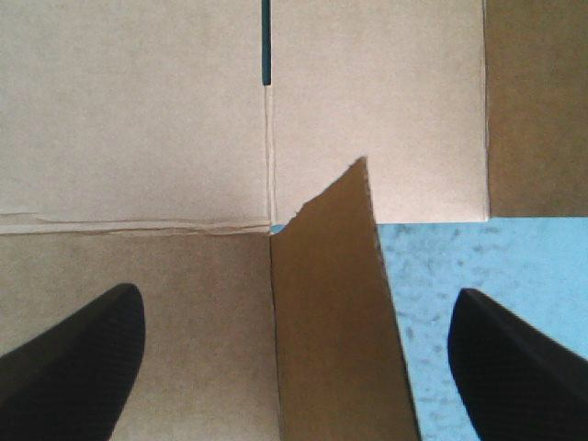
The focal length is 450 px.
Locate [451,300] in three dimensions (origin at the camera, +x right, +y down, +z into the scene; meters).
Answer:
(0.075, 0.048, 0.216)

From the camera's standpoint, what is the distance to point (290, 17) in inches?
7.98

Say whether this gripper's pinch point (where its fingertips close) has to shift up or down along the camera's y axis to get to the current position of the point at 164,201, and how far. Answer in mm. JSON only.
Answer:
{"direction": "up", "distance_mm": 31}

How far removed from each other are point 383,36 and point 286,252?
4.58 inches

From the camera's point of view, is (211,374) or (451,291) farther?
(451,291)

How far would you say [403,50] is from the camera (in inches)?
8.55

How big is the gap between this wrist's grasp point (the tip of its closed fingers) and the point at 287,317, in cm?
4.9

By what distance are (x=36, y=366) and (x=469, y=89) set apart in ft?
0.701

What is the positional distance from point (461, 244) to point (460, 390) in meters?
0.112

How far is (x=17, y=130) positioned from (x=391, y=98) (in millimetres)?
157

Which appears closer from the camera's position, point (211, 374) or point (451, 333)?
point (451, 333)

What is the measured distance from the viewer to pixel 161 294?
180mm

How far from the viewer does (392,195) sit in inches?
8.36

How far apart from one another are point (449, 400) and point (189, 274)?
0.442ft

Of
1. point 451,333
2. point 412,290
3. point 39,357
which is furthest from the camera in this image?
point 412,290

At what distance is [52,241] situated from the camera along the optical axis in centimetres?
17.2

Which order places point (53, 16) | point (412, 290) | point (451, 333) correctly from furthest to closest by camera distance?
1. point (412, 290)
2. point (53, 16)
3. point (451, 333)

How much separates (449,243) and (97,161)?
160 mm

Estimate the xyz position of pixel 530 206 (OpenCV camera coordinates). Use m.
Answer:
(0.107, 0.003, 0.207)

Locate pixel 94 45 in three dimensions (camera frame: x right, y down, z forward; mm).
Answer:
(-79, -61, 181)

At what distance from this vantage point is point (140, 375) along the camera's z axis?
0.581 ft

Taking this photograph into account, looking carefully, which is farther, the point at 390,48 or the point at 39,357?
the point at 390,48

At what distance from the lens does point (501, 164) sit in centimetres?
22.0

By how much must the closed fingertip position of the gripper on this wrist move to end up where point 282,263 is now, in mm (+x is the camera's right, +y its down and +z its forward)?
(-5, -7, 52)

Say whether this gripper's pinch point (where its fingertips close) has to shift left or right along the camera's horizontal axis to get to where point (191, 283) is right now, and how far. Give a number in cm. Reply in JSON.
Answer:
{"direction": "left", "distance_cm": 4.2}

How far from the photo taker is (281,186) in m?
0.199

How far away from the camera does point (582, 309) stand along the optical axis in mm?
235
